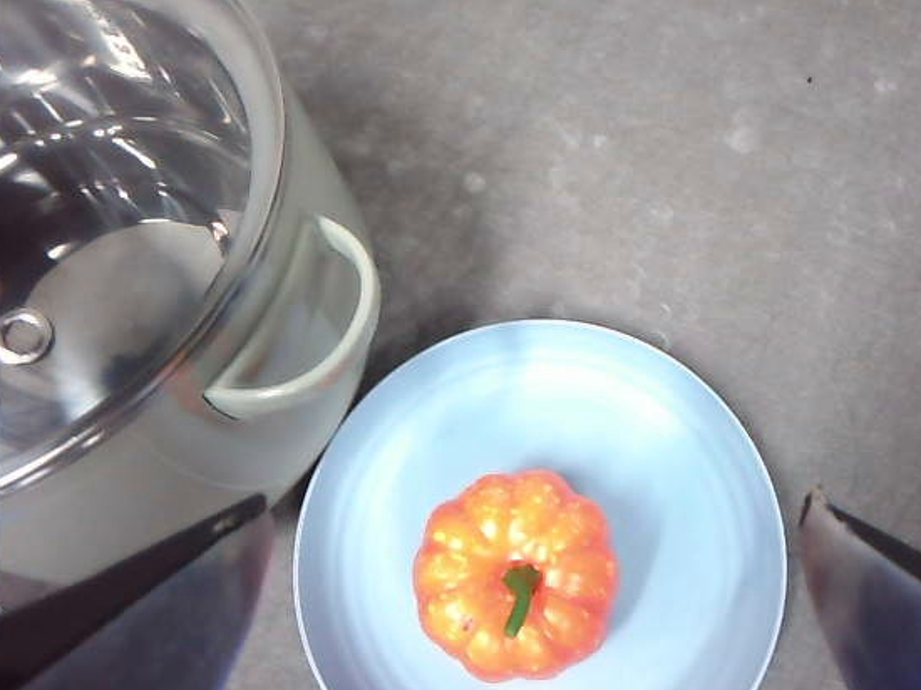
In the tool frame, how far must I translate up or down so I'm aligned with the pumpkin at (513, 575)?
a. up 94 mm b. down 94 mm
b. down 94 mm
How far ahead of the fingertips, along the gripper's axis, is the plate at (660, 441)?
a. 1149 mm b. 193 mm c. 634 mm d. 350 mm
b. 193 mm
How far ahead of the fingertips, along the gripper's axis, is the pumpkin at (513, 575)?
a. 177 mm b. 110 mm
b. 110 mm
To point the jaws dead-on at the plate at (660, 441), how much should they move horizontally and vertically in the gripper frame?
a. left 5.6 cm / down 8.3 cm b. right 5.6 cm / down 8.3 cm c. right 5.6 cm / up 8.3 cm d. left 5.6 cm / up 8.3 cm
b. right 5.6 cm / down 8.3 cm
